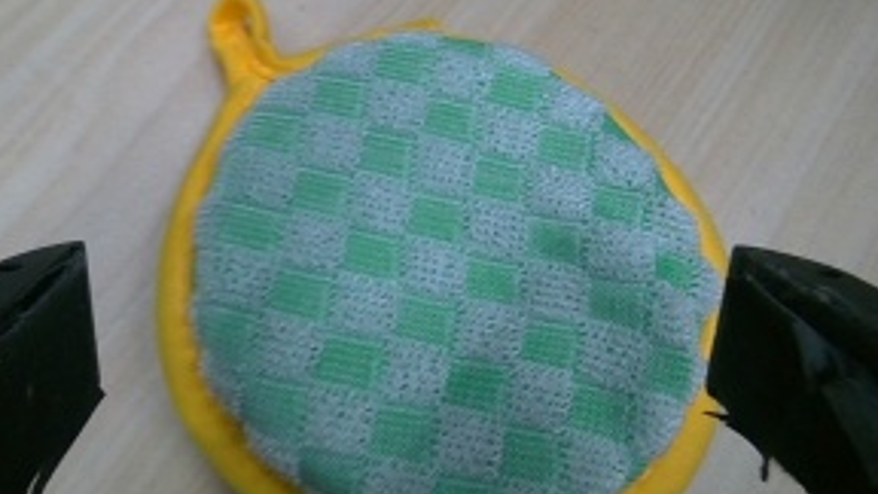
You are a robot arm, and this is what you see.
**Question:** What does the checked fabric at (x=455, y=282) measure across (cm)? No need to be exact. Say it as you would aloud.
**Answer:** ten centimetres

